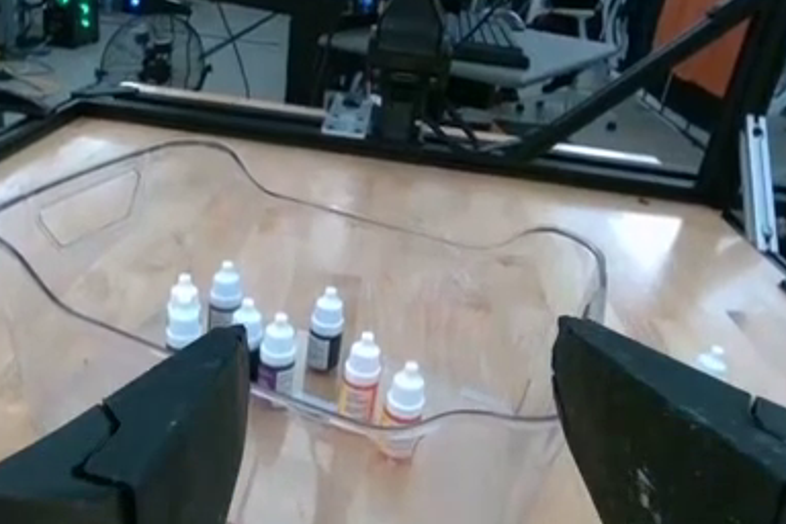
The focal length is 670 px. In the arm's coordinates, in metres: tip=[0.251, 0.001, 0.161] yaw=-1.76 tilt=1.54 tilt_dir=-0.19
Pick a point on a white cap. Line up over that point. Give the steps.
White cap: at (326, 316)
Spot straight below the gripper: below the picture
Error right in the picture ~ 0.001 m
Error up in the picture ~ 0.234 m
Picture right, in the arm's axes = (cos(yaw), sin(yaw)) = (cos(-1.76), sin(-1.76)) = (-0.188, -0.982)
Picture up, in the arm's axes = (-sin(yaw), cos(yaw)) = (0.982, -0.188)
Move = error right * picture right + error up * picture up = 0.001 * (-0.188, -0.982) + 0.234 * (0.982, -0.188) = (0.230, -0.045) m
Goal = tip + move = (0.251, 0.001) + (0.230, -0.045) = (0.481, -0.044) m
Distance to move = sqrt(0.230**2 + (-0.045)**2) = 0.234 m
Lined up already (within 0.02 m)? 0.234 >= 0.02, so no
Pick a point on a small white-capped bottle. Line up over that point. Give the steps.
Small white-capped bottle: at (228, 285)
Spot straight below the gripper: below the picture
Error right in the picture ~ -0.058 m
Error up in the picture ~ 0.248 m
Picture right, in the arm's axes = (cos(yaw), sin(yaw)) = (cos(-1.76), sin(-1.76)) = (-0.188, -0.982)
Picture up, in the arm's axes = (-sin(yaw), cos(yaw)) = (0.982, -0.188)
Move = error right * picture right + error up * picture up = -0.058 * (-0.188, -0.982) + 0.248 * (0.982, -0.188) = (0.254, 0.010) m
Goal = tip + move = (0.251, 0.001) + (0.254, 0.010) = (0.505, 0.011) m
Distance to move = sqrt(0.254**2 + 0.010**2) = 0.254 m
Lined up already (within 0.02 m)? 0.254 >= 0.02, so no
